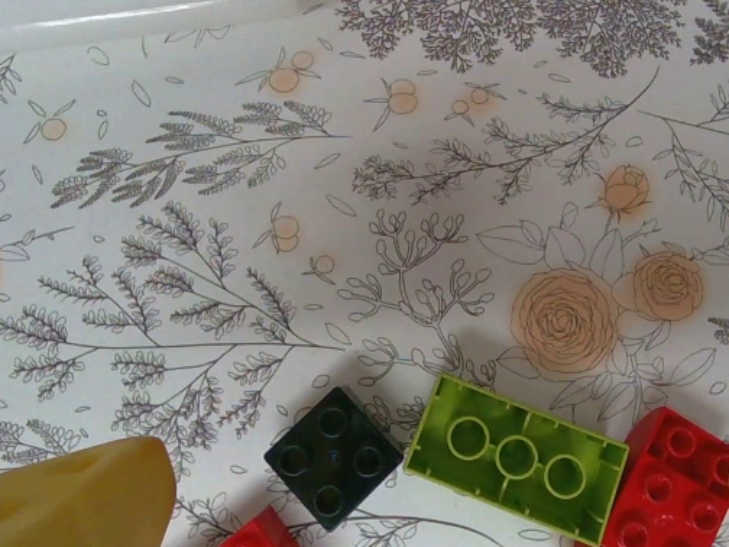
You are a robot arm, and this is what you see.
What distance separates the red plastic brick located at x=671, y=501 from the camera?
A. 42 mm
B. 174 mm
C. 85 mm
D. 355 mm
B
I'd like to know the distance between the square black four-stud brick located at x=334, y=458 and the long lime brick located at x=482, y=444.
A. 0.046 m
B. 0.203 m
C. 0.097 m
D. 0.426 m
A
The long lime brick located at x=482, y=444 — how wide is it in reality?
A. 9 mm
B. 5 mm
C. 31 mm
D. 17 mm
C
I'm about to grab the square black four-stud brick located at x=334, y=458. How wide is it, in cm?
3.1 cm
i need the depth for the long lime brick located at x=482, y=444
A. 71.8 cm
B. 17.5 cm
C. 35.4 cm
B
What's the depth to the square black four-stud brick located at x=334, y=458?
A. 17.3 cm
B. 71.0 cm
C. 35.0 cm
A
